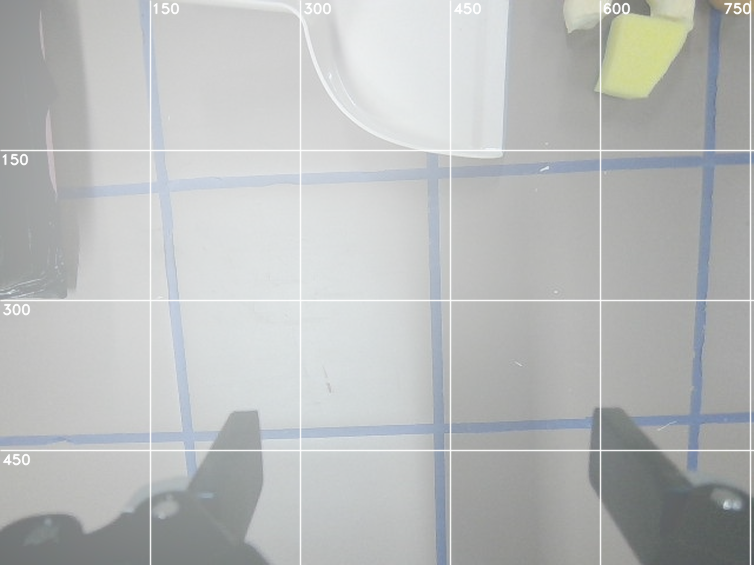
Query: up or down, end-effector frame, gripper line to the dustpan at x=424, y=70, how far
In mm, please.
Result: up by 149
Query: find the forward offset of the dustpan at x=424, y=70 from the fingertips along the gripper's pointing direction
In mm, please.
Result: 344
